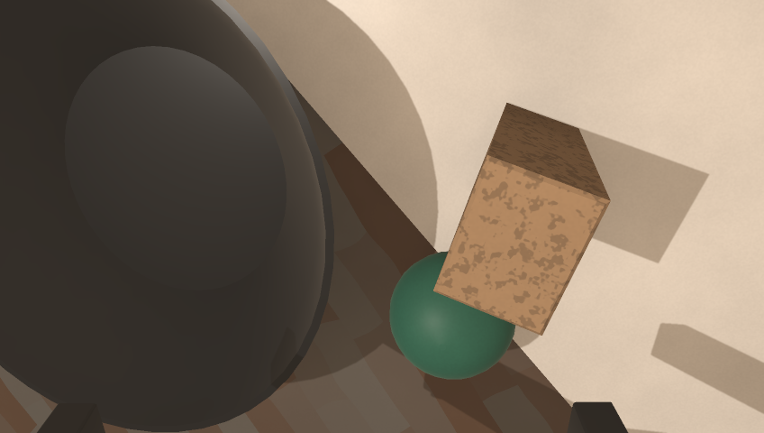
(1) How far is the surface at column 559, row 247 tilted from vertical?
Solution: 90 deg.
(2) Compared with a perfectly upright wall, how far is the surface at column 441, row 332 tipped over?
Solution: 80 deg.
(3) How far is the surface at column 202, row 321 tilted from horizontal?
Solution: 52 deg.
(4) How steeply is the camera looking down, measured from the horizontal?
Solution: 66 deg.
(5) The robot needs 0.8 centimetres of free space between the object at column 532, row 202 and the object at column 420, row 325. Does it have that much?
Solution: Yes.
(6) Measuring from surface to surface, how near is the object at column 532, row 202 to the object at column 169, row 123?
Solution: 3.2 centimetres.
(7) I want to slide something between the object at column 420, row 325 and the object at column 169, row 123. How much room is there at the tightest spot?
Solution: 2.3 centimetres.
